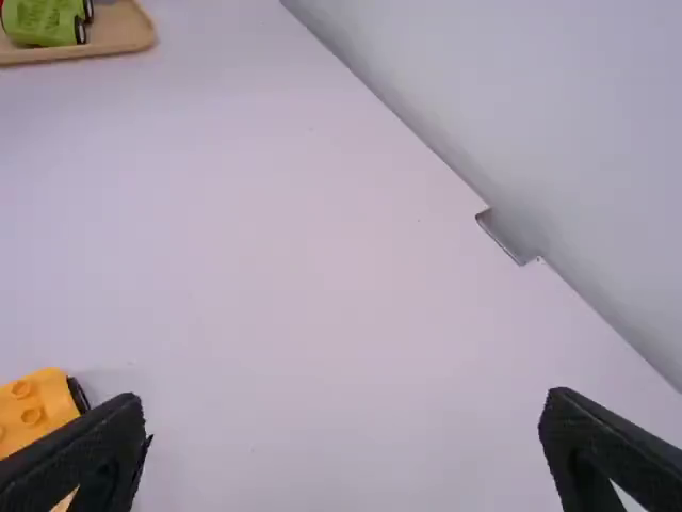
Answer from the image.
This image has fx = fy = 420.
[request] Which one is deeper in the image, the spot at x=153, y=357 or the spot at x=417, y=111?
[reply] the spot at x=417, y=111
[request] How far is the spot at x=395, y=350 from me, looking through this camera?
[reply] 301 mm
[request] How far does the camera sit from the spot at x=295, y=289?
[reply] 311 mm
[request] Determine whether the spot at x=433, y=324 is positioned at a distance of less than 200 mm from the camera. Return a boolean.
[reply] false
